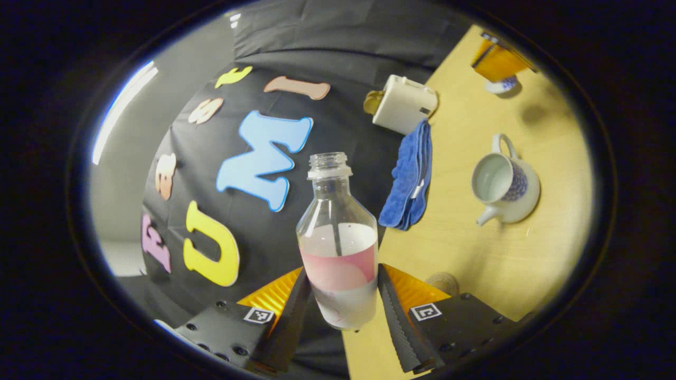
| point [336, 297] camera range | 0.106m |
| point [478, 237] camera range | 0.180m |
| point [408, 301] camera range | 0.074m |
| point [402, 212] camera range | 0.421m |
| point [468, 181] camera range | 0.249m |
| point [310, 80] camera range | 0.656m |
